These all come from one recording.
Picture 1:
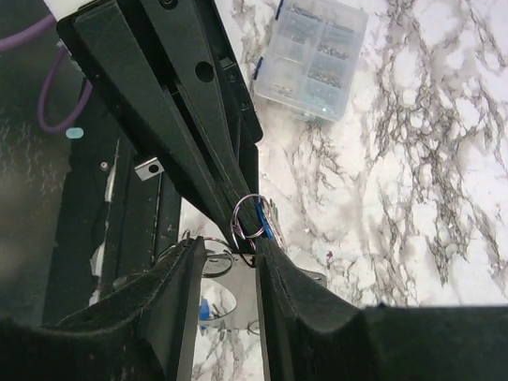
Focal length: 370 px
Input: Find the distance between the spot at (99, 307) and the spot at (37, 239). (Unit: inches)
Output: Approx. 17.8 in.
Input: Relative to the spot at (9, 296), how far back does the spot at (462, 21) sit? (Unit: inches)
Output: Approx. 9.6 in.
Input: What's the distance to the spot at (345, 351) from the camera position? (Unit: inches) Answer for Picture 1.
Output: Approx. 1.6 in.
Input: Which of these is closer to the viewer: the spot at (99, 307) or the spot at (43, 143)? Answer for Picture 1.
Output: The spot at (99, 307).
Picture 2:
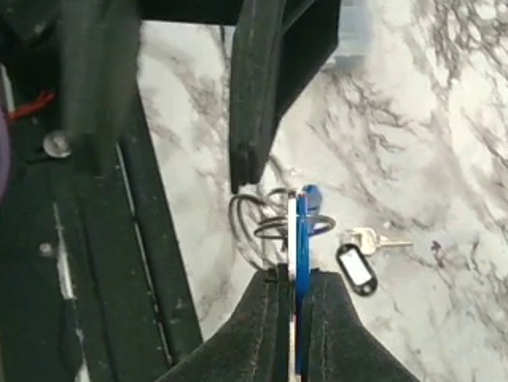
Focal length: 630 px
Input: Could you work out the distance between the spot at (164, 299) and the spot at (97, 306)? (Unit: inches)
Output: Approx. 2.2 in.
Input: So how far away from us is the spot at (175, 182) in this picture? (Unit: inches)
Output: Approx. 22.6 in.
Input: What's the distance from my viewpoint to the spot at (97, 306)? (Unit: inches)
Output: Approx. 20.9 in.
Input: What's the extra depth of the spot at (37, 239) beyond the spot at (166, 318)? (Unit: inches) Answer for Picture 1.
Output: Approx. 14.4 in.
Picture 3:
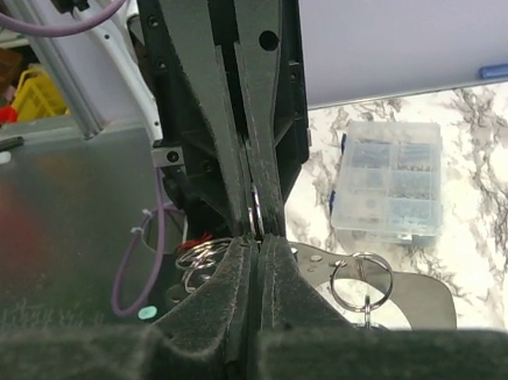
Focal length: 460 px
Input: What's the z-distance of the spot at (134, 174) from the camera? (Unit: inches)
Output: Approx. 30.6 in.
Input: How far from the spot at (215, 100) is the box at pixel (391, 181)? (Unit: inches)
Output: Approx. 19.0 in.
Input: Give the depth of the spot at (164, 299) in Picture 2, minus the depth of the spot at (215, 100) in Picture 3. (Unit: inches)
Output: 14.1 in.
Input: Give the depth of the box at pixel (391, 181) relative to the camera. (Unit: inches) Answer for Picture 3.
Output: Approx. 24.0 in.
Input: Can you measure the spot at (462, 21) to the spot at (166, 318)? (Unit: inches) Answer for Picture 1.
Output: Approx. 31.0 in.
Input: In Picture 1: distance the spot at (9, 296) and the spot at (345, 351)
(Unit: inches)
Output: Approx. 20.2 in.
